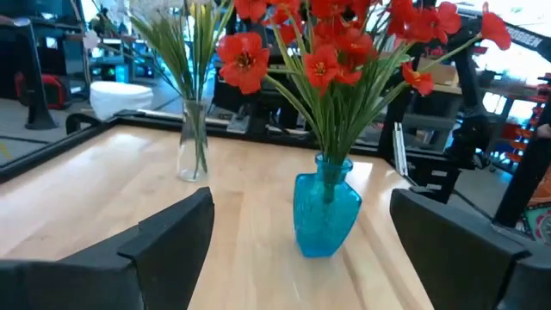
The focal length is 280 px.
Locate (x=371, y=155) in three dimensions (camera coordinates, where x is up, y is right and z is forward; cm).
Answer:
(0.7, 26.7, 79.3)

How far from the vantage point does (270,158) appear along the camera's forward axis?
66.0 centimetres

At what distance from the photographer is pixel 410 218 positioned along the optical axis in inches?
3.73

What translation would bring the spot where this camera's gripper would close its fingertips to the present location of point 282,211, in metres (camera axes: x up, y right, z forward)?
(-0.068, -0.002, 0.344)

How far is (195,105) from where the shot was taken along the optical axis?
0.473m

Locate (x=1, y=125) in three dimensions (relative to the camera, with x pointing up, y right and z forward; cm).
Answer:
(32.2, -272.6, 272.3)

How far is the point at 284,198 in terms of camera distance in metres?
0.493

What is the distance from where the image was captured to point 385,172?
2.262 feet

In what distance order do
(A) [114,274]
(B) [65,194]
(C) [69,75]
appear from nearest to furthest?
(A) [114,274] < (B) [65,194] < (C) [69,75]

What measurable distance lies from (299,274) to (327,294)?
0.129 feet

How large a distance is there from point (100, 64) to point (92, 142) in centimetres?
388.9

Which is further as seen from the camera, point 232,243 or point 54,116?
point 54,116

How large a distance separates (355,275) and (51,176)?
48.4cm

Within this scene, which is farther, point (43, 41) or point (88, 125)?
point (43, 41)

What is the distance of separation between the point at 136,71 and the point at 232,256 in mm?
4325

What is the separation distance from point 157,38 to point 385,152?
0.626 metres

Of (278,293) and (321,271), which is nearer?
(278,293)

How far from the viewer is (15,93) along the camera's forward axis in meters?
3.272

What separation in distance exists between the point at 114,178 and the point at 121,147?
14.5cm

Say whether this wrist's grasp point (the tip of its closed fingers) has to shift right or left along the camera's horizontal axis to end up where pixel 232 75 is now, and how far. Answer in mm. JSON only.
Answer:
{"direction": "left", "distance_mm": 54}

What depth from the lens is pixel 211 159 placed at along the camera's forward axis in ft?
1.975

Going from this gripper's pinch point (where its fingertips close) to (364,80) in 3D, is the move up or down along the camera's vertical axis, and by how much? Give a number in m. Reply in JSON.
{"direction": "up", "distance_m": 0.092}

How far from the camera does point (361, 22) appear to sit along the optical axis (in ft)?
0.746

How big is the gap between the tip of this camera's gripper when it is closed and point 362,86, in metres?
0.191

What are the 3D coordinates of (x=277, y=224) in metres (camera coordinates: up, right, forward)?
(-0.099, 0.000, 0.418)

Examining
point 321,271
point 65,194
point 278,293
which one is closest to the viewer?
point 278,293

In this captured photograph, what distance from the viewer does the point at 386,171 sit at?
2.288ft
